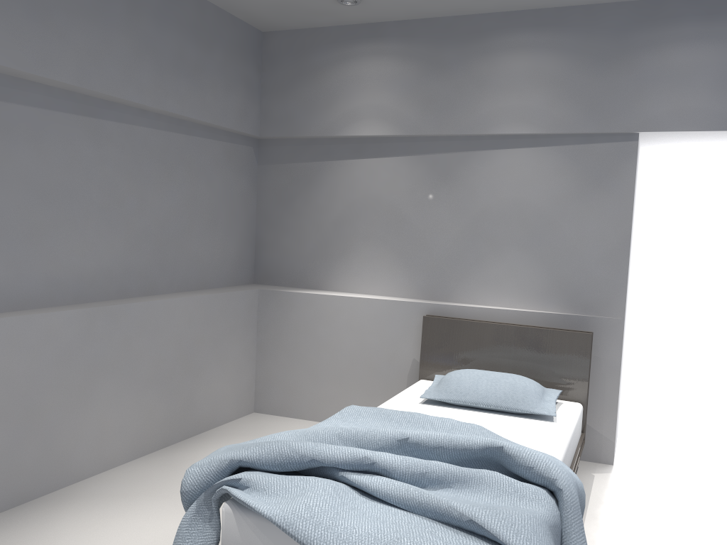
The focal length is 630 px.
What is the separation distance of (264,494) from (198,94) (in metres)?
2.72

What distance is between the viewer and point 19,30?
2.77m

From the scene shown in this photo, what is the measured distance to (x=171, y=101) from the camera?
3715 mm

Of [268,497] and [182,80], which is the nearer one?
[268,497]

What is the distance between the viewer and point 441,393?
3446 mm

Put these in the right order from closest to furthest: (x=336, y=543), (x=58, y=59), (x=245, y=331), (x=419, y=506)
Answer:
(x=336, y=543), (x=419, y=506), (x=58, y=59), (x=245, y=331)

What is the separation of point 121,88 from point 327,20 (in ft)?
5.08

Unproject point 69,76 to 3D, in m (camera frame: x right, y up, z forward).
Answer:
(-1.42, 0.94, 3.03)

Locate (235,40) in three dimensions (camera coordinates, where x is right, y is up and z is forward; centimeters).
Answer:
(-87, 157, 426)

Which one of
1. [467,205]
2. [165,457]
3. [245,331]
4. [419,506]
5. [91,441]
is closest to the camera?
[419,506]

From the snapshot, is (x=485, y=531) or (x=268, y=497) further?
(x=268, y=497)

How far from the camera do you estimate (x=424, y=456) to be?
2452 mm

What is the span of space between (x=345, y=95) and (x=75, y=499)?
2944mm

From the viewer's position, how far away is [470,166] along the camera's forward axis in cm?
410

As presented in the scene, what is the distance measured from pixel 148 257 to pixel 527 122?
8.07ft

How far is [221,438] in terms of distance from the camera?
398cm

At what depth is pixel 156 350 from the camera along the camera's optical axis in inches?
144

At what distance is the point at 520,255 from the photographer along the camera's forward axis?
400cm

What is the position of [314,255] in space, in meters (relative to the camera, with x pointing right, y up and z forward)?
(-0.36, 0.13, 4.61)

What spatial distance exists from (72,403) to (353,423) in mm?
1441

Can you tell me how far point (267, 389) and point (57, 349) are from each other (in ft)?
5.61

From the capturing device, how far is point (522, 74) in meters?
3.89

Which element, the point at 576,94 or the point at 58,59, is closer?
the point at 58,59
